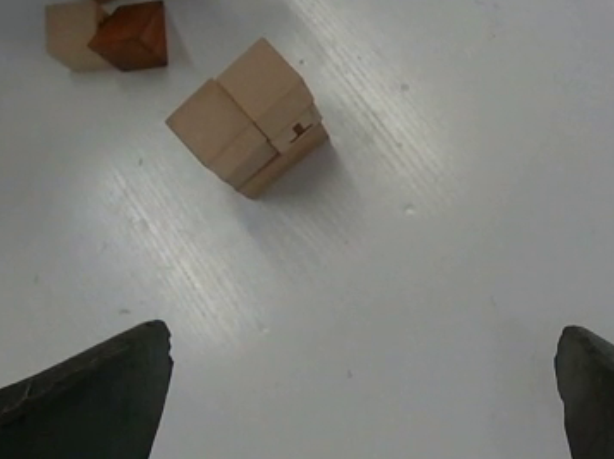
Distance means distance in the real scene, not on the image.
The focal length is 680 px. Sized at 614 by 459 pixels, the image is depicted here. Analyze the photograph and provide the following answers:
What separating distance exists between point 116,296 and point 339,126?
0.164 metres

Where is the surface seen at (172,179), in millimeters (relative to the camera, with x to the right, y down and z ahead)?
(-78, -29, 412)

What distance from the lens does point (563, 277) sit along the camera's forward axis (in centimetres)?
36.1

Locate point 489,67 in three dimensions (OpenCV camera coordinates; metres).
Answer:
(0.105, -0.093, 0.383)

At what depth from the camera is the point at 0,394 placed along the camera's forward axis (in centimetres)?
10.7

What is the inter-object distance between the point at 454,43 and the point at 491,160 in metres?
0.072

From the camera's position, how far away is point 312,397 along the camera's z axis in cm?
38.0

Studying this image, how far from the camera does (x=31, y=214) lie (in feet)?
1.398

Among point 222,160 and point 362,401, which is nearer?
point 222,160

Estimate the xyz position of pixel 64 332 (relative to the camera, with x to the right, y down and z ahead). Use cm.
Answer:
(-14.1, 6.1, 41.3)

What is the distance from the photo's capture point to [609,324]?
13.90 inches

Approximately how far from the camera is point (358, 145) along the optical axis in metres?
0.393

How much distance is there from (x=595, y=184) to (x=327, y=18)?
0.184m

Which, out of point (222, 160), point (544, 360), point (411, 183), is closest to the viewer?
point (222, 160)

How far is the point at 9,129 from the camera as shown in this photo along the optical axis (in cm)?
43.6

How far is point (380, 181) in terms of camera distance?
38.8 cm

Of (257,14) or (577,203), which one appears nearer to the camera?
(577,203)

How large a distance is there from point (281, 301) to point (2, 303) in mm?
169

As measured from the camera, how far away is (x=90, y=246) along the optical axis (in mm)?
416

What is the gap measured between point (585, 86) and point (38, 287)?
0.340 meters

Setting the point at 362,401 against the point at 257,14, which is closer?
the point at 362,401

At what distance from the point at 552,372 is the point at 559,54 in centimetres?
18.0

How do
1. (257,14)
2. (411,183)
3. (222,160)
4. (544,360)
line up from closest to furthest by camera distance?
(222,160)
(544,360)
(411,183)
(257,14)
